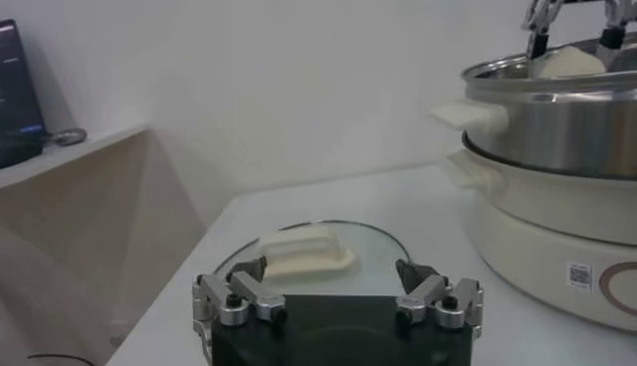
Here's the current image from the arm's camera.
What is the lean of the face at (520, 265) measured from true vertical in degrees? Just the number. 1
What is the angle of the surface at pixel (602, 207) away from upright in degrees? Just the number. 5
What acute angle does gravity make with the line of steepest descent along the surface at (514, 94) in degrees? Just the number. 1
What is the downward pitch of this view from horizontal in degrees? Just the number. 23
